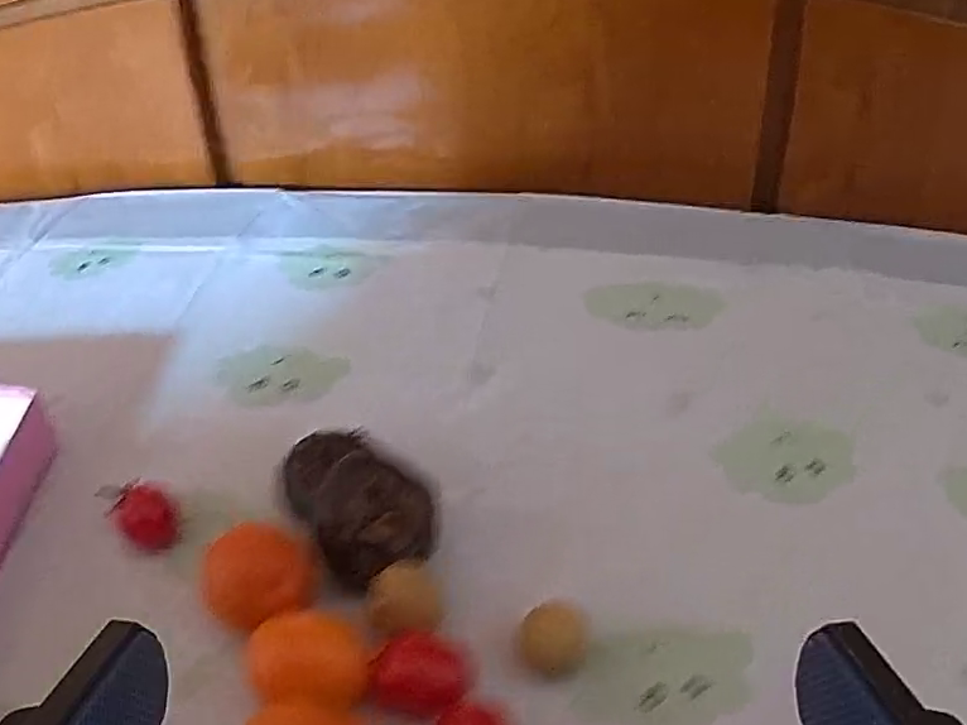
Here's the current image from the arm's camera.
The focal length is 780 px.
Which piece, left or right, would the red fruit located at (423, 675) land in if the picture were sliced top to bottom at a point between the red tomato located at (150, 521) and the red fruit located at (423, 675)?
Right
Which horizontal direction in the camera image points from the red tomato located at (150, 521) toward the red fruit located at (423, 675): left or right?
Right
